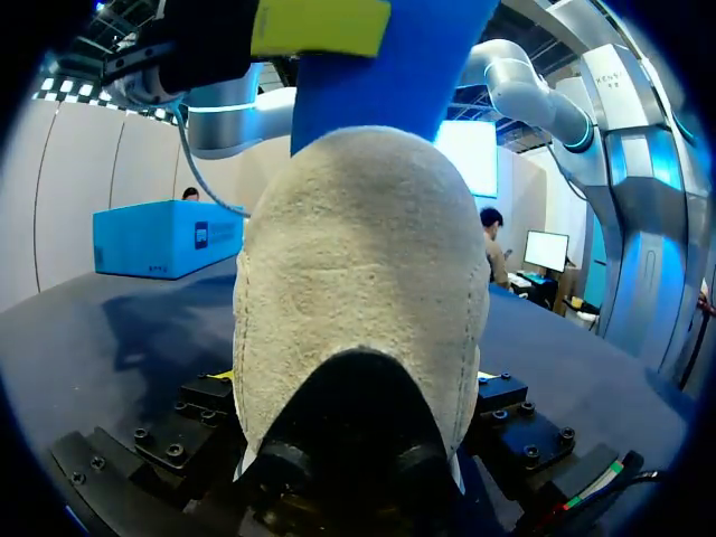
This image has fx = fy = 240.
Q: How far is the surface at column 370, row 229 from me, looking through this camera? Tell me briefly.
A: Somewhere near 6.3 centimeters.
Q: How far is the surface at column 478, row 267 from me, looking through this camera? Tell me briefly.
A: Somewhere near 6.7 centimeters.
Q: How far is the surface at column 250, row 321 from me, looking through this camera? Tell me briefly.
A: Somewhere near 6.4 centimeters.
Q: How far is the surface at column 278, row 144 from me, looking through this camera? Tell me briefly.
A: Somewhere near 229.2 centimeters.
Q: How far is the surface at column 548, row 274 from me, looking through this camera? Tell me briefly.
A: Somewhere near 187.7 centimeters.
